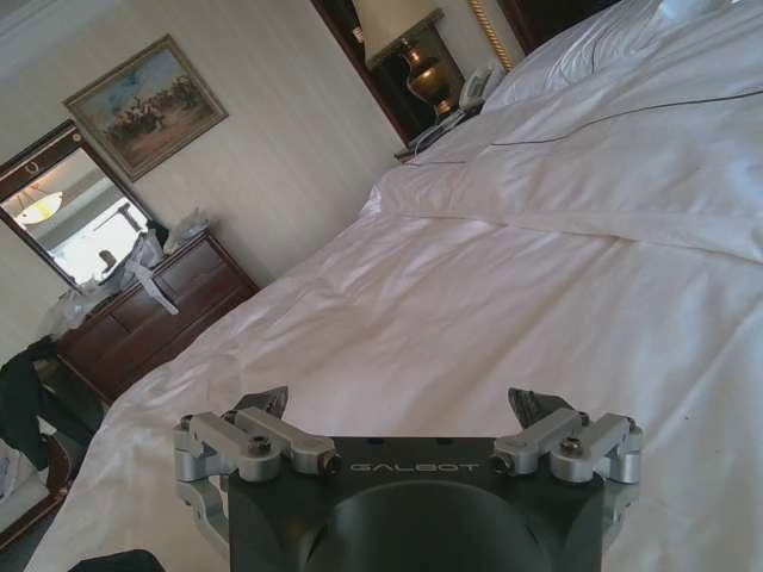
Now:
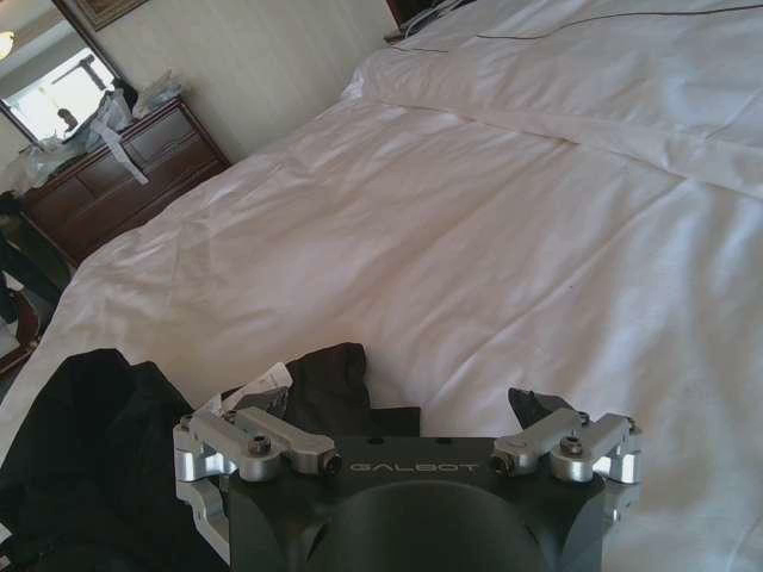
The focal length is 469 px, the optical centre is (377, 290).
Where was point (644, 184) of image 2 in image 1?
[738, 280]
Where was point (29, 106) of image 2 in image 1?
[71, 254]
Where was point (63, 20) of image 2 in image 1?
[104, 177]
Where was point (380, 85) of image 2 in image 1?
[399, 199]
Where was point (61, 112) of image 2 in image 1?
[102, 253]
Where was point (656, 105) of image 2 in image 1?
[724, 192]
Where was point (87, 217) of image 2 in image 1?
[120, 352]
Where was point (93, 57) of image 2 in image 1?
[129, 204]
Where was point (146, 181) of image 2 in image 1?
[176, 312]
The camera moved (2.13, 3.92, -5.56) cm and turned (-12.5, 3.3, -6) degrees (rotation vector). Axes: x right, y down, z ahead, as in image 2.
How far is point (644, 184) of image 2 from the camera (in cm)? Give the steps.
Same point in image 1: (738, 280)
Lens distortion: small
Corrected for the turn = (738, 280) rotated by (12.5, -3.3, 6) degrees = (708, 214)
Shift in x = 708 - 644 = 64 px
Pixels from centre = 708 - 377 = 331 px
Depth = (focal length * move right - pixels from centre * move ahead) / shift = (469 * 2.13 - 331 * (-5.56)) / 64 = (998.97 - (-1840.36)) / 64 = 2839.33 / 64 = 44.4 cm
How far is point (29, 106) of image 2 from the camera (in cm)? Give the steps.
Same point in image 1: (71, 254)
Lens distortion: small
Corrected for the turn = (71, 254) rotated by (12.5, -3.3, 6) degrees = (25, 107)
Shift in x = 25 - 29 = -4 px, too small to triangulate
Estimated depth ~ 283.3 cm
